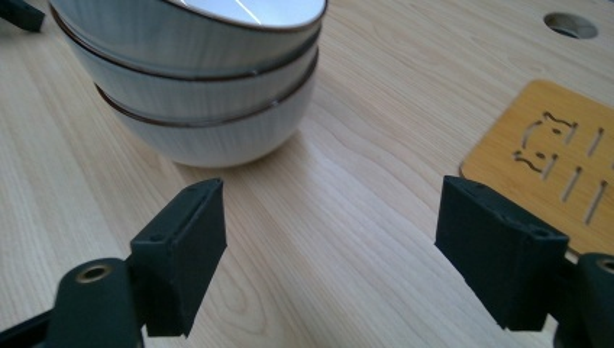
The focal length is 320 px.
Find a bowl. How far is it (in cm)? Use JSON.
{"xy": [173, 39], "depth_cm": 10.4}
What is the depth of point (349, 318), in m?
0.15
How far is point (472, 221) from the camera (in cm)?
8.2
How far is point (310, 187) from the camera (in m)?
0.19
